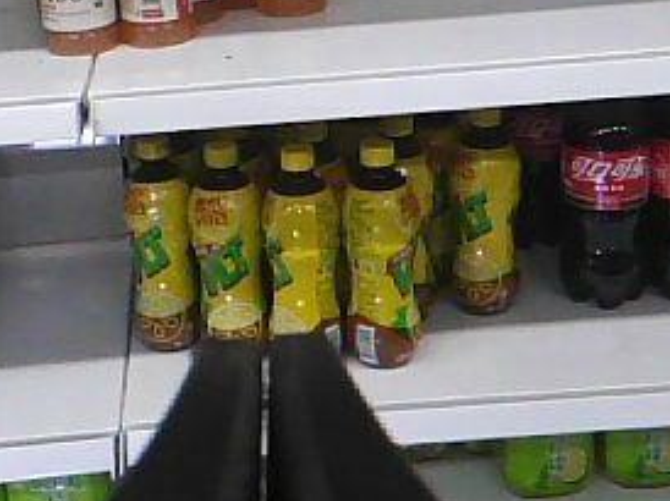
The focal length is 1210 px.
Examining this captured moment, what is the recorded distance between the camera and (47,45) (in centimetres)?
101.7

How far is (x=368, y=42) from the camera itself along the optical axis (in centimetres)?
98.4

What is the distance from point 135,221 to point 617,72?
43.4 cm

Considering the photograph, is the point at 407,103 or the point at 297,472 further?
the point at 407,103

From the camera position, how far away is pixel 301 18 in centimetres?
106.1

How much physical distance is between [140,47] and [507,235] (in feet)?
1.269

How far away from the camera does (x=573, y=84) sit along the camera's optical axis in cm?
92.4

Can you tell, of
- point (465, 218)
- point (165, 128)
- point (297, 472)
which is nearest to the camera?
point (297, 472)

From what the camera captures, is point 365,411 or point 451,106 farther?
point 451,106

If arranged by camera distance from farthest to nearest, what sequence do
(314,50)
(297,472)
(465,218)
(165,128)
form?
(465,218), (314,50), (165,128), (297,472)

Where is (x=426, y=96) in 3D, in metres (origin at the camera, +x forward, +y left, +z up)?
(0.917, -0.069, 0.116)

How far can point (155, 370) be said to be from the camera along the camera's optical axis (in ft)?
3.630

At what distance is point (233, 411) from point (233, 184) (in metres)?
0.947

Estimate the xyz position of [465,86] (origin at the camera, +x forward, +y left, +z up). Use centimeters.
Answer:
(91.6, -9.9, 12.4)

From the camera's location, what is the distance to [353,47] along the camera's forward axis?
973 millimetres

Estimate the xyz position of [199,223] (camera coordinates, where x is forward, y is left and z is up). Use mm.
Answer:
(1054, 119, 22)

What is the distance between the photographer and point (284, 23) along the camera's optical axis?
1.046m

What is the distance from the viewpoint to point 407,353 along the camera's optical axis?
3.574 feet

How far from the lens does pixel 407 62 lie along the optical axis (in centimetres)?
93.5

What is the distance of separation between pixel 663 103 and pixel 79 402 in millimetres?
591

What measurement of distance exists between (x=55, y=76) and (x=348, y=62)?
232 mm

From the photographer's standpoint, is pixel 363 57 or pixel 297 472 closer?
pixel 297 472

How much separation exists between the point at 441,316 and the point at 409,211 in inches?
6.23
